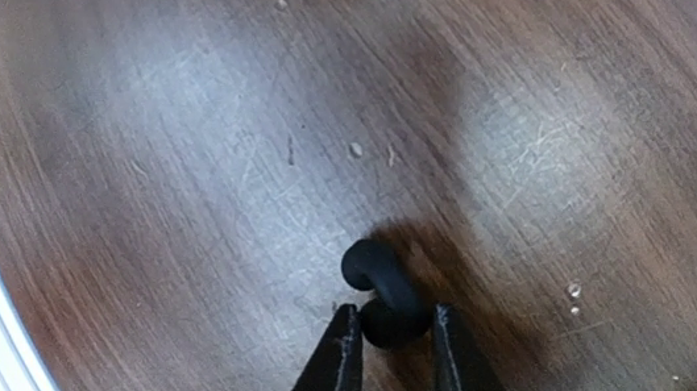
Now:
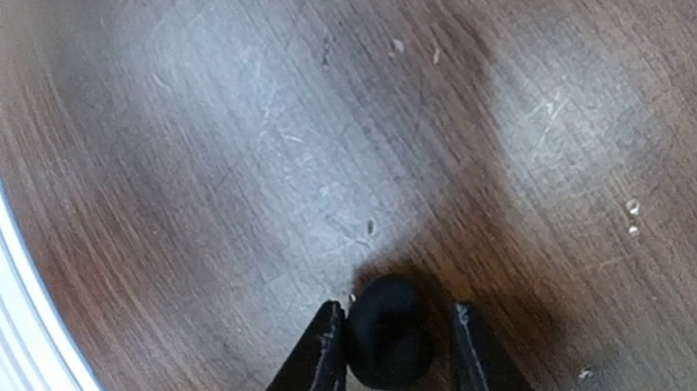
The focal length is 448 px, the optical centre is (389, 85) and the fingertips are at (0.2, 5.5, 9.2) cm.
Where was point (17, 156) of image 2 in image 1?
[2, 224]
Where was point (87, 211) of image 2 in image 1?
[73, 280]
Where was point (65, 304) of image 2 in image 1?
[53, 361]
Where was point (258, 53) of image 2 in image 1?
[229, 149]
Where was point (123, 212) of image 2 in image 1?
[107, 284]
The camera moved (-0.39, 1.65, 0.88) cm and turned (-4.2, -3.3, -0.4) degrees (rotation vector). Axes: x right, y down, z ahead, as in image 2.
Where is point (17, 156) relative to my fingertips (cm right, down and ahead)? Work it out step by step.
In image 1: (2, 224)
Lens distortion: too large to triangulate
Depth ≈ 12.9 cm
Right of the camera ≈ -14.3 cm
Down from the camera ≈ 2.7 cm
From the fingertips = (right, down, depth) − fingertips = (-14.3, 2.7, 12.9) − (0.2, 5.5, 9.2) = (-14.5, -2.8, 3.7) cm
Between the fingers? no
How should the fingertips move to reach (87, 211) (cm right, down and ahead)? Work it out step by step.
In image 1: (73, 280)
Lens distortion: too large to triangulate
Depth ≈ 11.9 cm
Right of the camera ≈ -9.9 cm
Down from the camera ≈ 4.1 cm
From the fingertips = (right, down, depth) − fingertips = (-9.9, 4.1, 11.9) − (0.2, 5.5, 9.2) = (-10.1, -1.4, 2.7) cm
Between the fingers? no
